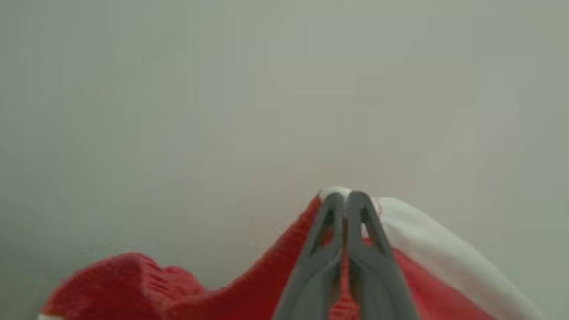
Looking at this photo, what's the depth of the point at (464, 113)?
0.374 m.
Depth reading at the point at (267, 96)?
0.328 m.
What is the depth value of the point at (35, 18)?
0.286 m.
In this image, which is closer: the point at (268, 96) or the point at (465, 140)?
The point at (268, 96).
